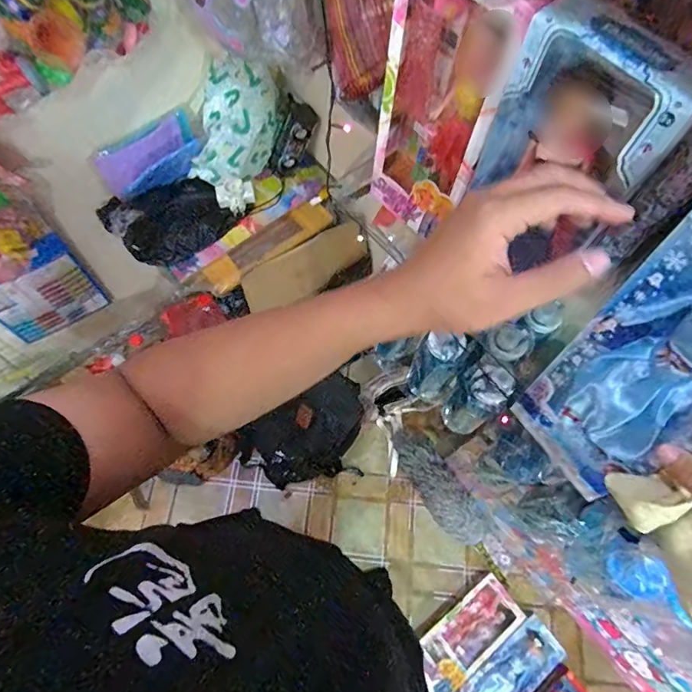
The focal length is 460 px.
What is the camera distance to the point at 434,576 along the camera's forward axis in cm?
134.0

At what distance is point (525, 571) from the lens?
1331mm

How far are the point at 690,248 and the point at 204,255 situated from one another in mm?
1034

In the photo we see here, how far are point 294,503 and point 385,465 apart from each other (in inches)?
12.09

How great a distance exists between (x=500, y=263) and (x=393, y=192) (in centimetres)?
41.2

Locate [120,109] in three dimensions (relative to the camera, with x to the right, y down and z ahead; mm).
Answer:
(-508, -533, 1037)

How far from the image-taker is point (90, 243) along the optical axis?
1.343 metres

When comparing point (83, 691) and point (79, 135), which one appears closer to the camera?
point (83, 691)

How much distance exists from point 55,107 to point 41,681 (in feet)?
3.381

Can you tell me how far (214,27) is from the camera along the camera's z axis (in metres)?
0.750

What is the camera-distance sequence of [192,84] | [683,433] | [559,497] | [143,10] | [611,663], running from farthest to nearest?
[611,663], [192,84], [143,10], [559,497], [683,433]

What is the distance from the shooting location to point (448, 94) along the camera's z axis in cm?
50.3

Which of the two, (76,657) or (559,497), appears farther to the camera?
(559,497)

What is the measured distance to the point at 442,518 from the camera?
1.380 m

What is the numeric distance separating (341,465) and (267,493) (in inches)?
9.68

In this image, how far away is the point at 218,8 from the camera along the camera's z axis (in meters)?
0.717

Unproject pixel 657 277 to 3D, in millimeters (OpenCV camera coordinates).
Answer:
(214, -47, 318)

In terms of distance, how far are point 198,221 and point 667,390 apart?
3.490 ft

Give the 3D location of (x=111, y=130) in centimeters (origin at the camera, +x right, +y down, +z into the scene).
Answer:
(-54.2, -49.8, 106.2)

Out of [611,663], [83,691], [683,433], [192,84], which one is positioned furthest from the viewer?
[611,663]

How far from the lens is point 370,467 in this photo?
1.464 meters

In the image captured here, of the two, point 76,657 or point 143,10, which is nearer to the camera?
point 76,657

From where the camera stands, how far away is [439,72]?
50.1 cm
